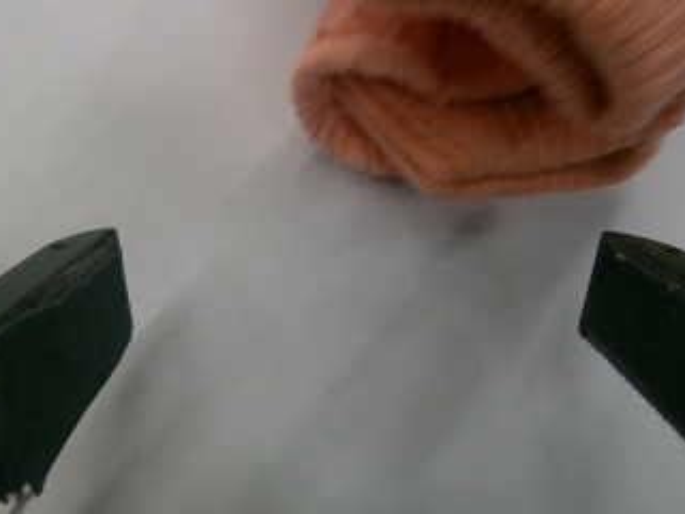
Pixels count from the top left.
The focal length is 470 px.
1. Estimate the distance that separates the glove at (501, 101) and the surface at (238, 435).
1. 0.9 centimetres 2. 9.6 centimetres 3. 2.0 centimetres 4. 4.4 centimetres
2. 9.6 centimetres
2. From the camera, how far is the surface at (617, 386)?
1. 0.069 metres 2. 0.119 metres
2. 0.119 metres
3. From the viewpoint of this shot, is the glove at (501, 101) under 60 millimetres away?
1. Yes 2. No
2. No
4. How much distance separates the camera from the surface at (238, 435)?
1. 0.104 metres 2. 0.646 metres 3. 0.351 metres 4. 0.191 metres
1. 0.104 metres
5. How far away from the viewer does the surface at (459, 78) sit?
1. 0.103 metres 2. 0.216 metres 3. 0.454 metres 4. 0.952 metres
1. 0.103 metres
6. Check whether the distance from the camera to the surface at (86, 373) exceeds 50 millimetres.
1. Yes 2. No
1. Yes
